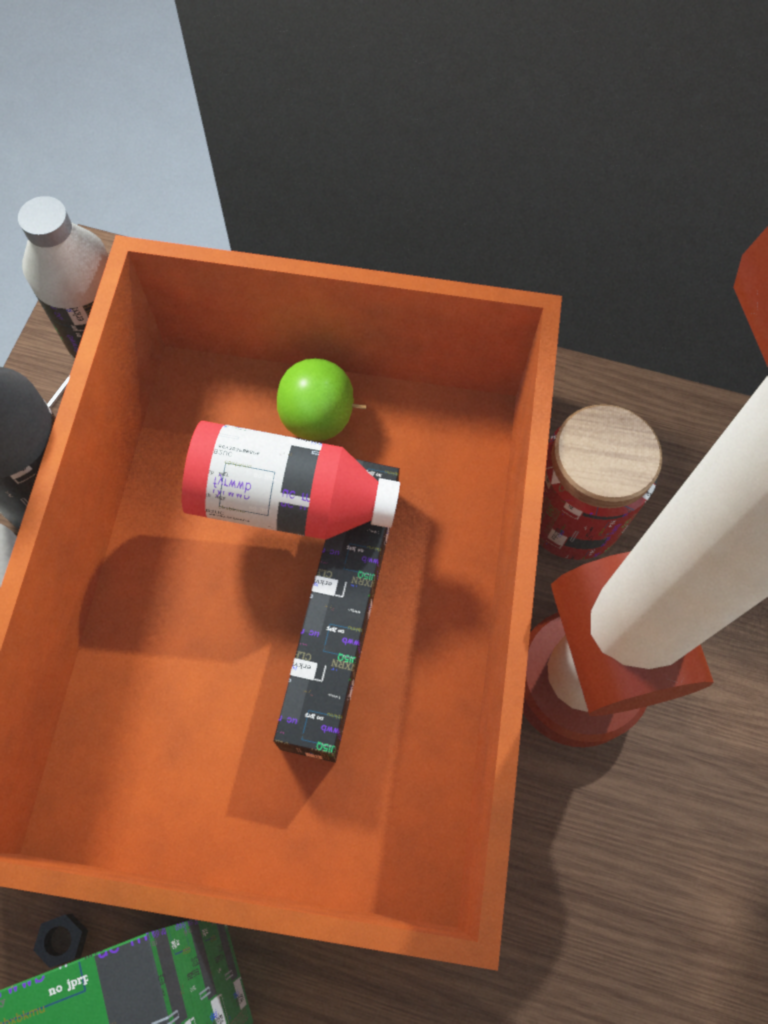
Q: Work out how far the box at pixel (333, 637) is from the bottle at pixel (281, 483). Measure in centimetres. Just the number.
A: 10.5
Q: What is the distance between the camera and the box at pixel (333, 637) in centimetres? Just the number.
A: 57.0
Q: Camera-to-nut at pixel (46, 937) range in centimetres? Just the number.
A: 53.8
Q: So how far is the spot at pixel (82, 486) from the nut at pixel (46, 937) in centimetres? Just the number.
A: 27.6
